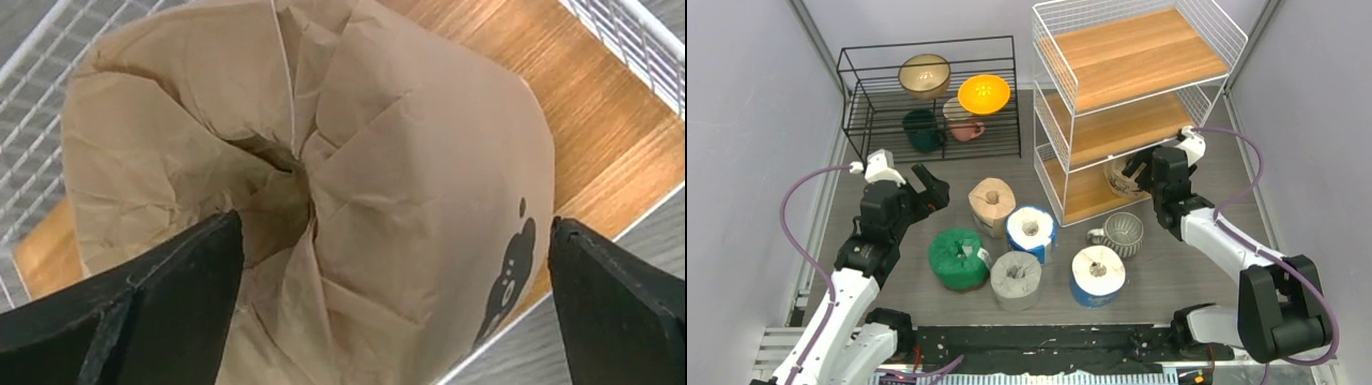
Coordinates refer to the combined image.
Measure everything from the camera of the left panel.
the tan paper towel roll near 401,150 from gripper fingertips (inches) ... 1
